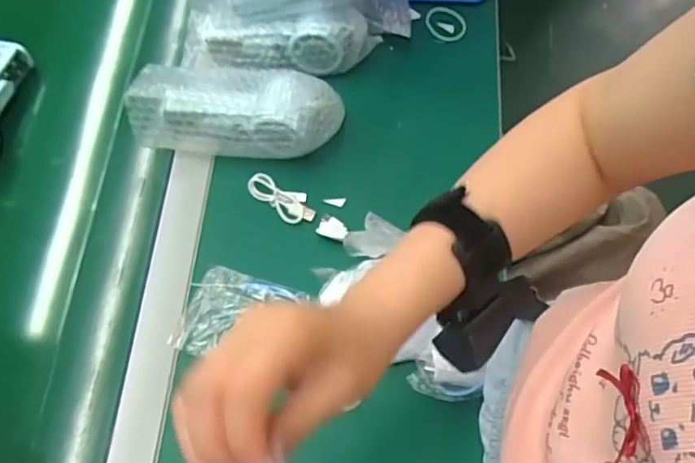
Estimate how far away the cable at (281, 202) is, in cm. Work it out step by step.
Edge pixels: (247, 183), (315, 217)
Actual size ≈ 7.4 cm
Apparent size = √((315 − 247)² + (217 − 183)²) = 76 px
Focal length ≈ 580 px
Distance = focal length × actual size / apparent size = 580 × 7.4 / 76 = 56.5 cm
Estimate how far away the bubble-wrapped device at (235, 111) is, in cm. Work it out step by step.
Edge pixels: (124, 104), (345, 114)
Actual size ≈ 21.9 cm
Apparent size = √((345 − 124)² + (114 − 104)²) = 221 px
Distance = focal length × actual size / apparent size = 580 × 21.9 / 221 = 57.5 cm
